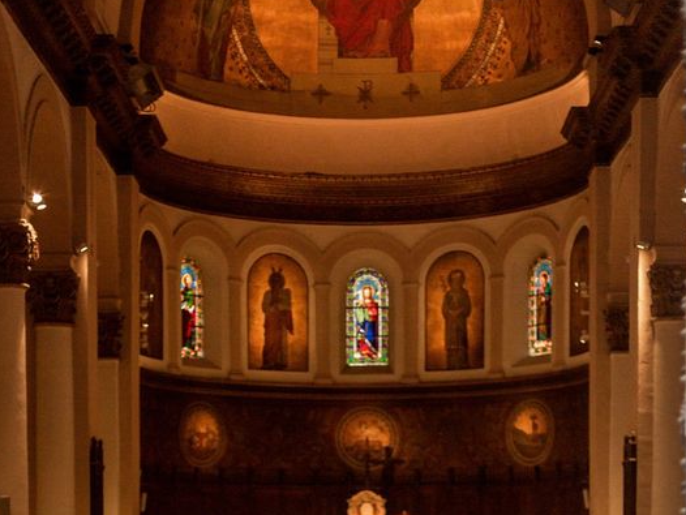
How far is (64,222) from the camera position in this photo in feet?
67.1

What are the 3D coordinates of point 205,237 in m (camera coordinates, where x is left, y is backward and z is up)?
(2.41, -29.45, 0.34)

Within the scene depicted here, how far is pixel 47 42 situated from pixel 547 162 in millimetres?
11629

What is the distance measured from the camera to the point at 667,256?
20120mm

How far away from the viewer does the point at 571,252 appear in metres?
28.3

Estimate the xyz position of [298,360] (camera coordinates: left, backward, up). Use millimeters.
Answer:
(826, -30816, -1892)

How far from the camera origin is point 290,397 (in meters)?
30.4

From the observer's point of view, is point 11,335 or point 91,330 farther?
point 91,330

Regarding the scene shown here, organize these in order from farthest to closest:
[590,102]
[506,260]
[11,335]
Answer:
[506,260]
[590,102]
[11,335]

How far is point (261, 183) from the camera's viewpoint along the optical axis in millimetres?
30067

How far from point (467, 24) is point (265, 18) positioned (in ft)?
12.0

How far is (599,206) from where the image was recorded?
81.2 feet

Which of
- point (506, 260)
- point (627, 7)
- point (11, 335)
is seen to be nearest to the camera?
point (11, 335)

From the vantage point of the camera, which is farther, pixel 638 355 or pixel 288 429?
pixel 288 429

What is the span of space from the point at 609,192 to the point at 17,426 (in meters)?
10.7

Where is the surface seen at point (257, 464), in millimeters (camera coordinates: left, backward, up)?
(1509, -29632, -3665)

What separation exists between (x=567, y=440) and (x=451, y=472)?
8.11ft

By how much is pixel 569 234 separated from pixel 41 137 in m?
11.0

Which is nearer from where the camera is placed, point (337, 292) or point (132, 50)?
point (132, 50)

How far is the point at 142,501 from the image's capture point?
2608 cm

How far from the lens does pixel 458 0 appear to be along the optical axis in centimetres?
3033

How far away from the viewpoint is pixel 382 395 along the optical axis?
3064cm

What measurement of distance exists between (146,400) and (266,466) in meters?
3.08
